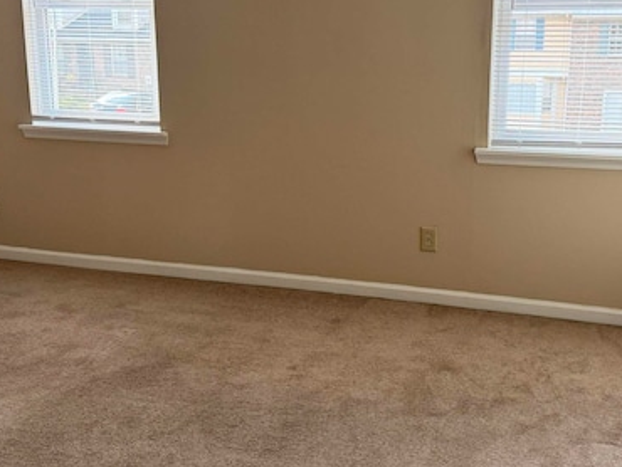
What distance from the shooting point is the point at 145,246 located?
415 cm

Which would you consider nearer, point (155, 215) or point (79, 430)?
point (79, 430)

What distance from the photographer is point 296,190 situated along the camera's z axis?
3.72 meters

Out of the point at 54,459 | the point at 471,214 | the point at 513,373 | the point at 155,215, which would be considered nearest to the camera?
the point at 54,459

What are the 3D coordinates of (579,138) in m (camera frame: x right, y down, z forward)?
(1.24, -0.44, 3.17)

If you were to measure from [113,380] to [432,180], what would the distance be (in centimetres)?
170

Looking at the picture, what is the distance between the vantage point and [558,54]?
3.09 meters

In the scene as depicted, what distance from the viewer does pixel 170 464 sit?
2414 mm

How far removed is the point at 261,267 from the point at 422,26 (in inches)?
61.5

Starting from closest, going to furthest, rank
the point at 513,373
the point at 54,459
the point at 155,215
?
the point at 54,459, the point at 513,373, the point at 155,215

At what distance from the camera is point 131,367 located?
10.1 feet

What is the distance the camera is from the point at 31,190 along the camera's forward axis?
4296 millimetres

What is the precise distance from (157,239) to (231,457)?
6.29 ft

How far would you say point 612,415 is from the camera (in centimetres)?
260

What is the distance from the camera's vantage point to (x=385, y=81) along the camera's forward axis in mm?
3390

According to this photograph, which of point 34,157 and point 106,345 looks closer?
point 106,345

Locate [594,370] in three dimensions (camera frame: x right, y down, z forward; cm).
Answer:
(117, 56, 292)

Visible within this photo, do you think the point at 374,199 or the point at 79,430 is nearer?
the point at 79,430

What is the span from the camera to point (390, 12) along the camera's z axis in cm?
329

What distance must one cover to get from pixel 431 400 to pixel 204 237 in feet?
5.74

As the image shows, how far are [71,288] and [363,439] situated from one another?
83.4 inches

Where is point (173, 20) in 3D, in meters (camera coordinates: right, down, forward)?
(-0.72, -1.12, 3.67)

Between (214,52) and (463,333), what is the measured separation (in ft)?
6.19
